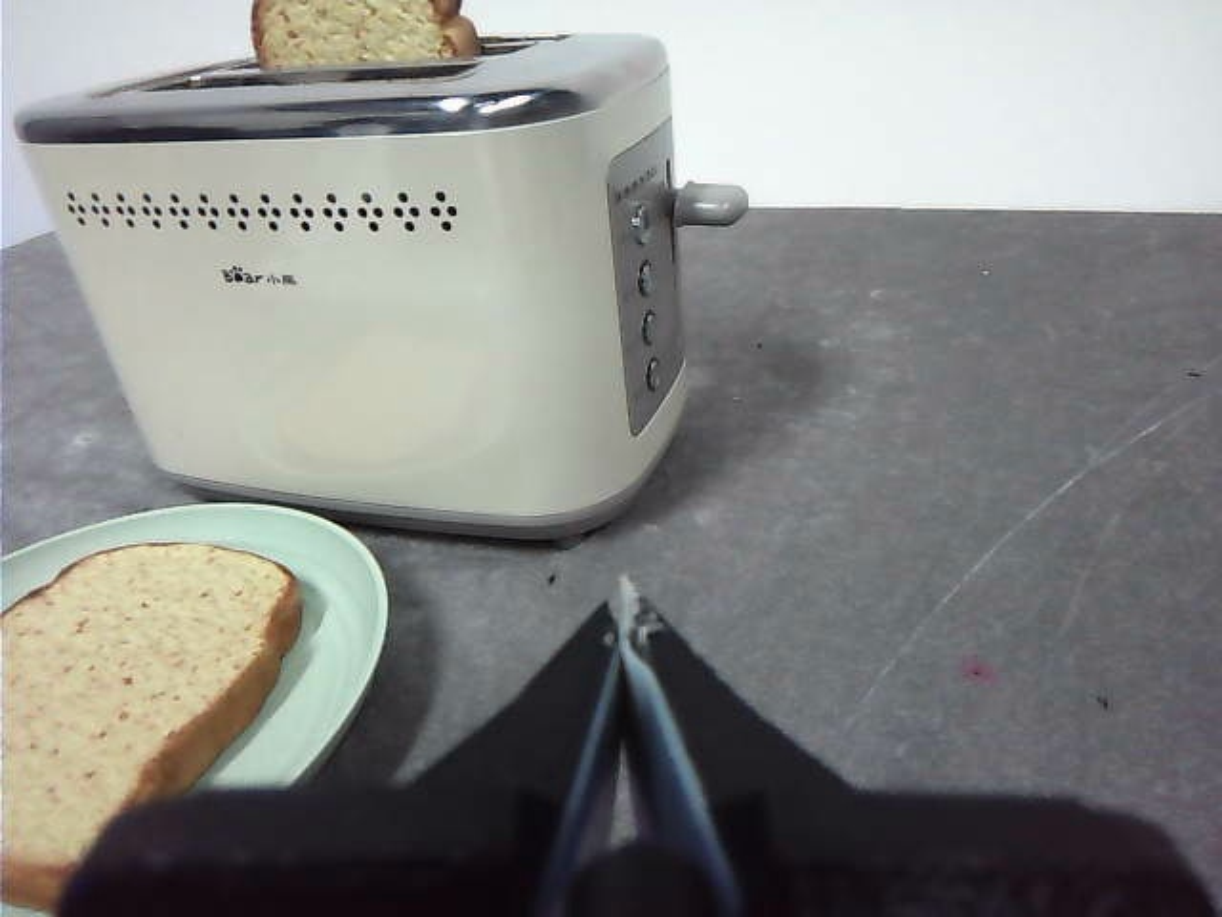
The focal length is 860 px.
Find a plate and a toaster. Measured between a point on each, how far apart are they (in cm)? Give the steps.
Plate: pixel (342, 612), depth ≈ 32.3 cm
Toaster: pixel (382, 323), depth ≈ 30.8 cm
Gap in the image plane ≈ 10.8 cm
Depth gap = 32.3 - 30.8 = 1.5 cm
Total distance = sqrt(gap in the image plane^2 + depth gap^2) = sqrt(10.8^2 + 1.5^2) = 10.9 cm
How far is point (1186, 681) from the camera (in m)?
0.275
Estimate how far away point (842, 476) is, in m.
0.390
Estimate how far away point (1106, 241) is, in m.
0.612
